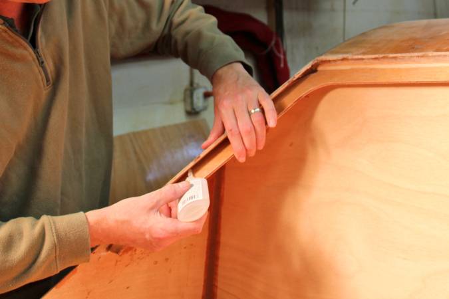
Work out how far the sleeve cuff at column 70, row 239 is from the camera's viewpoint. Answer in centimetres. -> 108 centimetres.
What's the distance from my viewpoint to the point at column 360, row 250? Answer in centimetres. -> 124 centimetres.
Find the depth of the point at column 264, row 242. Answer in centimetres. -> 137 centimetres.
